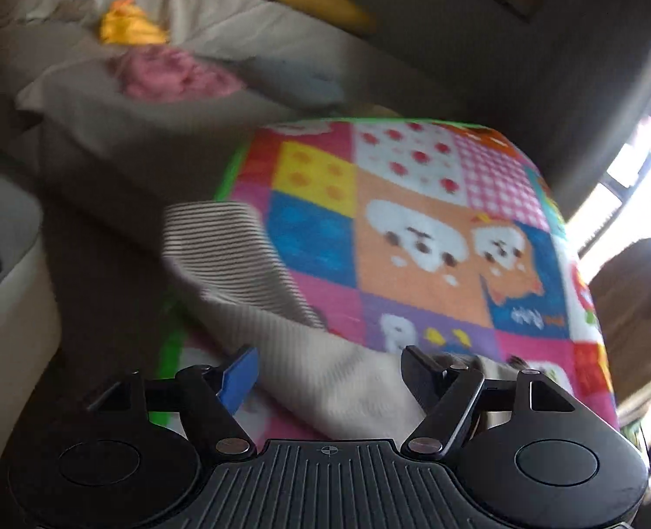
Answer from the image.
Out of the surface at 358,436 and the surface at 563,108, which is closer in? surface at 358,436
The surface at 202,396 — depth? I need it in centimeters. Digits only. 8.2
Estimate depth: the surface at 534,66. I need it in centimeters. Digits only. 92.5
